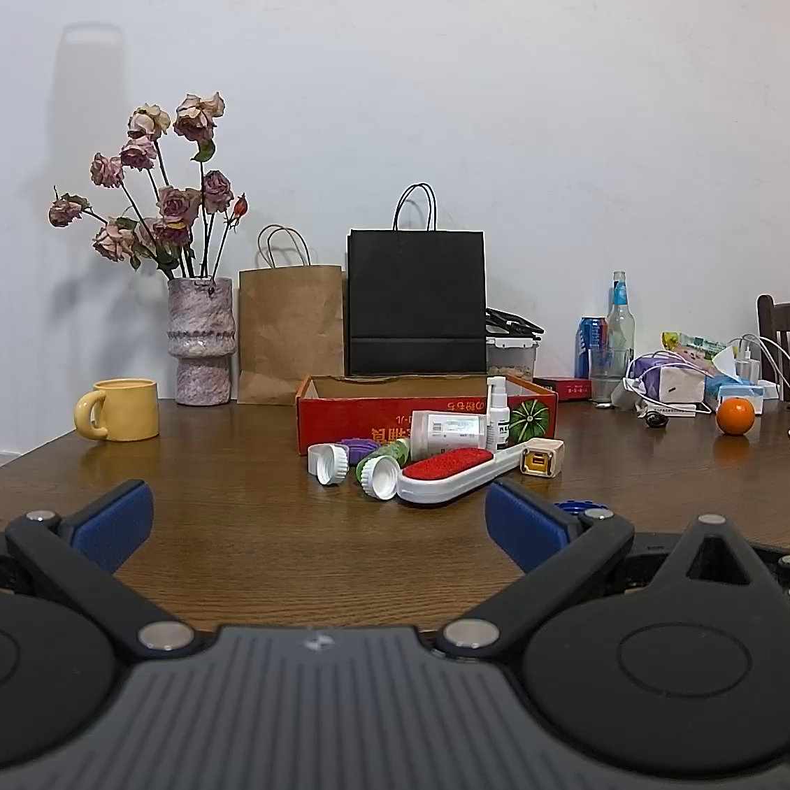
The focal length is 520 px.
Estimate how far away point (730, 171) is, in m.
0.978
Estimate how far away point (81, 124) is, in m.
1.034
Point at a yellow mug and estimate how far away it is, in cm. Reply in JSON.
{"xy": [121, 410], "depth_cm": 67.2}
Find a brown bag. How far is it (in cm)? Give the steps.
Pixel: (289, 333)
Endpoints: (239, 314), (342, 315)
Size in pixels = √((342 − 239)² + (315 − 314)²) = 103 px
True size ≈ 20.4 cm
Depth = focal length × true size ÷ size in pixels = 520 × 20.4 ÷ 103 = 103.0 cm
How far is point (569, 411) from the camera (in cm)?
84.4
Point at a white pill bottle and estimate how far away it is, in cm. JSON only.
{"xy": [447, 431], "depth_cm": 53.9}
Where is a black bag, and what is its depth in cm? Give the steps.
Pixel: (415, 305)
Endpoints: (348, 279), (484, 278)
Size in pixels = √((484 − 348)² + (279 − 278)²) = 136 px
True size ≈ 25.3 cm
Depth = focal length × true size ÷ size in pixels = 520 × 25.3 ÷ 136 = 96.7 cm
